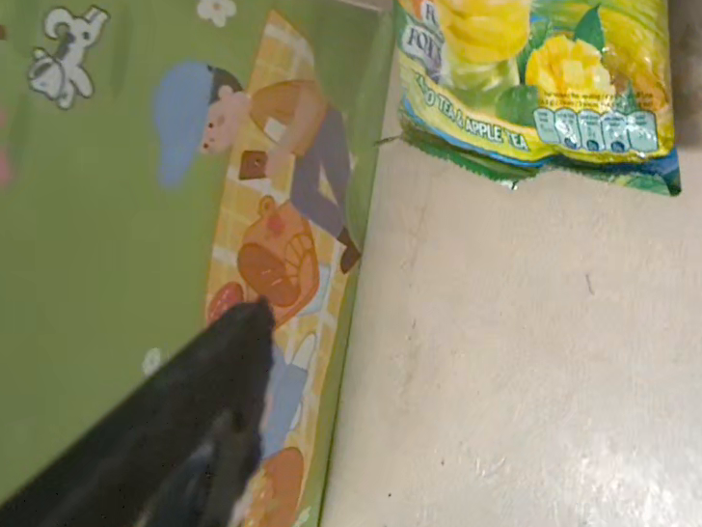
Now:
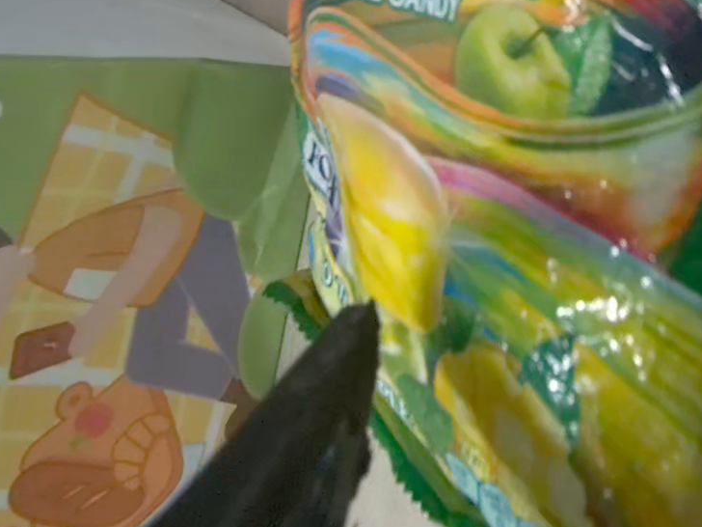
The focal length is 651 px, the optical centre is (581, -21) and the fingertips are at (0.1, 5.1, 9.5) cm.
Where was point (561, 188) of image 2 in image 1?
out of view
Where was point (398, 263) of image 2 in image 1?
[500, 25]
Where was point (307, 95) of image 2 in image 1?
out of view
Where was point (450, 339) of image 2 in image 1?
[534, 44]
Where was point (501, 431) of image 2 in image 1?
[565, 72]
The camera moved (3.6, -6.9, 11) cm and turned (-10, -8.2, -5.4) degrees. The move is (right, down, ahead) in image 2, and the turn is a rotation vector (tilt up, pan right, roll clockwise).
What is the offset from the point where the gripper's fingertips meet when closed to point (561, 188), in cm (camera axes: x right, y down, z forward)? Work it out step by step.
Match in image 1: out of view, so can't triangulate
Depth ≈ 8.7 cm
Right of the camera ≈ -0.3 cm
Down from the camera ≈ 2.6 cm
Offset = (right, down, depth) - fingertips = (-0.3, 2.6, 8.7) - (0.1, 5.1, 9.5) = (-0.4, -2.5, -0.8) cm
Between the fingers? no
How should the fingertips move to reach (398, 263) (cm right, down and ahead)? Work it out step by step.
Match in image 1: (500, 25)
Lens distortion: small
Corrected for the turn = (500, 25) rotated by (10, 8.2, 5.4) degrees = (595, -92)
Parallax in y = -92 - 263 = -355 px
Pixels from centre = -92 - (-21) = -71 px
Depth = (focal length × move down - pixels from centre × move ahead) / parallax = (651 × (-6.9) - (-71) × 11) / (-355) = (-4491.9 - (-781)) / (-355) = -3710.9 / (-355) = 10.5 cm
Right of the camera ≈ -2.9 cm
Down from the camera ≈ 4.3 cm
Offset = (right, down, depth) - fingertips = (-2.9, 4.3, 10.5) - (0.1, 5.1, 9.5) = (-3.0, -0.8, 1.0) cm
Between the fingers? maybe
